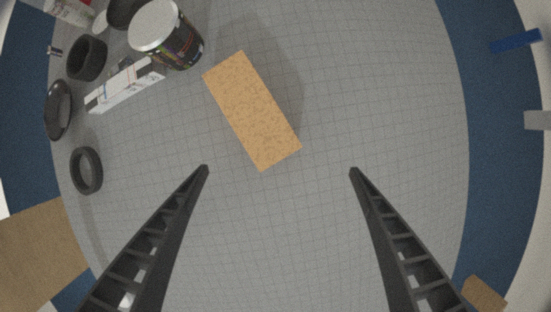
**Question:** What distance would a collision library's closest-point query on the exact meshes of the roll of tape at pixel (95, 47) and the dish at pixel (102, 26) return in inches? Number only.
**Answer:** 0.5

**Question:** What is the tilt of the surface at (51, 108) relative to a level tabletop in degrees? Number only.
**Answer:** 40

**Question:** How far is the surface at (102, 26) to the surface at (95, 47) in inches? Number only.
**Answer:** 3.4

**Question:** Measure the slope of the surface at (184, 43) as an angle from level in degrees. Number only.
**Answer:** 90

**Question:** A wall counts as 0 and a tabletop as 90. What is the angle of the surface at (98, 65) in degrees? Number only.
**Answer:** 0

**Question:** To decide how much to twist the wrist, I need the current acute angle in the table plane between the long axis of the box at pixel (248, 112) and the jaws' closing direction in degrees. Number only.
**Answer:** 58

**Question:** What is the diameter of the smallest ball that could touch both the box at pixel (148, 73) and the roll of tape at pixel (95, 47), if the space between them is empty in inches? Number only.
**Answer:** 1.9

